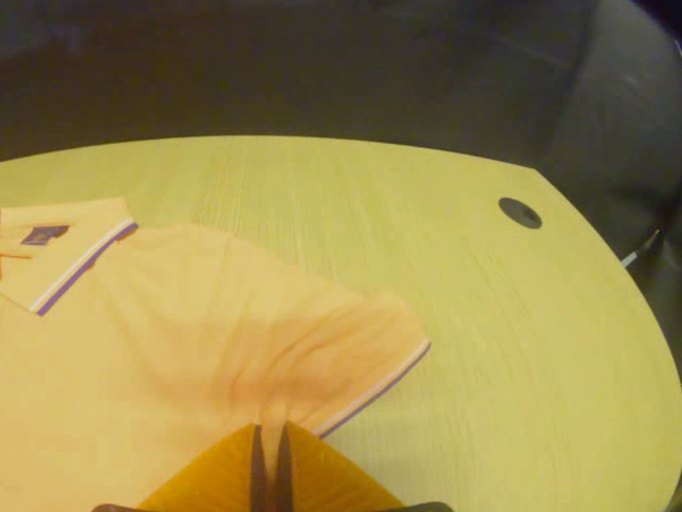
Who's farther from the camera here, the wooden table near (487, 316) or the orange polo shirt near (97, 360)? The wooden table.
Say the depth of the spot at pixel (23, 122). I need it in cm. 26.8 centimeters.
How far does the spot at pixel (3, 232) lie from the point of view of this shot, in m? 0.188 meters.
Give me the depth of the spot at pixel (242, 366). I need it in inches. 6.0 inches.
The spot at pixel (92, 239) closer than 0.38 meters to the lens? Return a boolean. True
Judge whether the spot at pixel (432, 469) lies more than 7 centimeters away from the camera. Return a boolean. True
